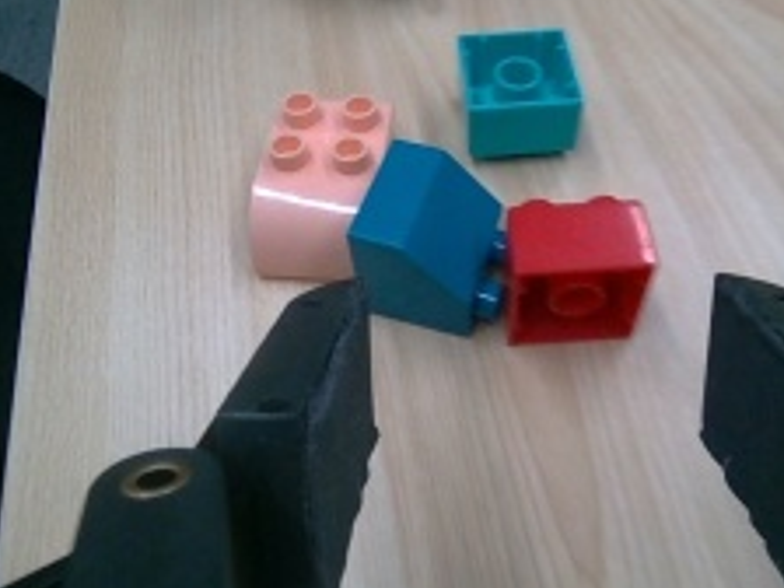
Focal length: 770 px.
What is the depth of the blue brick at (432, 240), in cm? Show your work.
Real size ≈ 4.0 cm
Endpoints: (410, 319), (456, 161)
Size in pixels = √((456 − 410)² + (319 − 161)²) = 165 px
Depth = focal length × real size / size in pixels = 770 × 4.0 / 165 = 18.7 cm
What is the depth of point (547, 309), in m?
0.18
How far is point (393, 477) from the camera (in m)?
0.17
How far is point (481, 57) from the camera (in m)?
0.22
